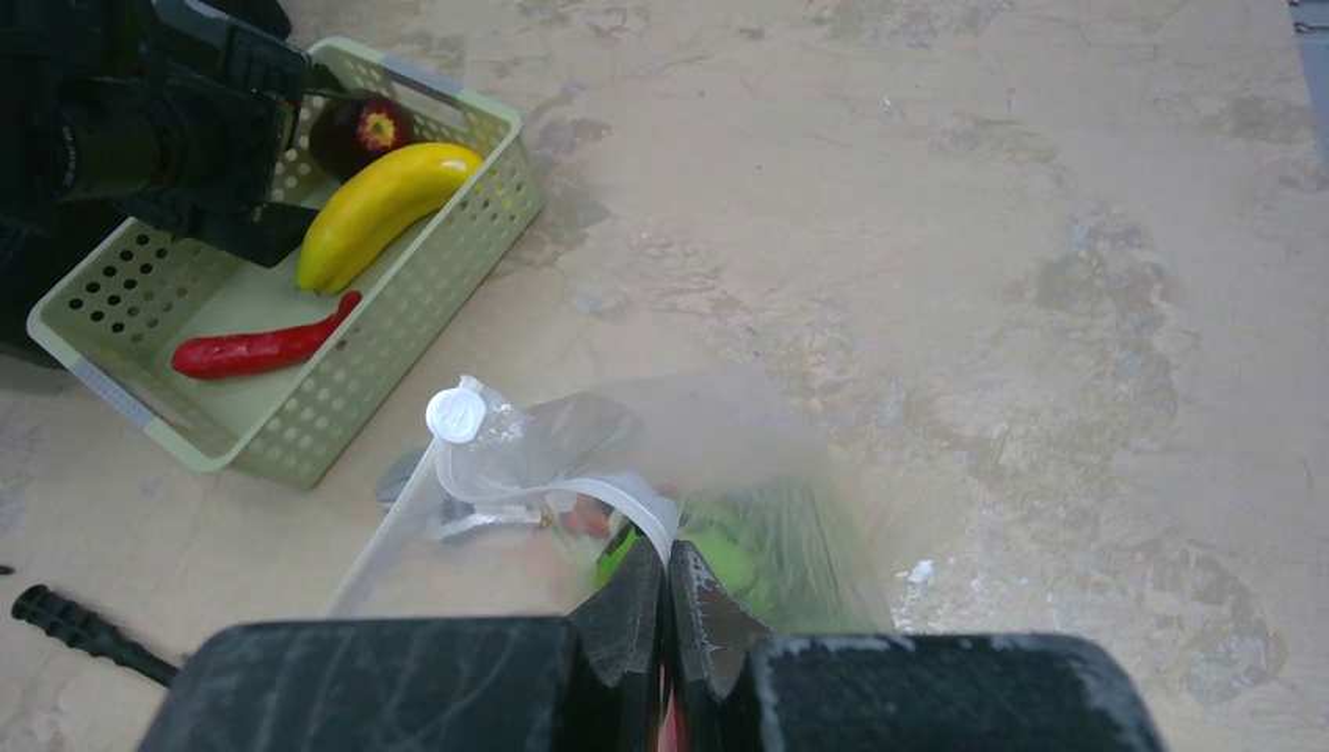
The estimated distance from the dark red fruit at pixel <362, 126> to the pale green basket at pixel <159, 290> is 19.8 cm.
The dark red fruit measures 7.6 cm across.
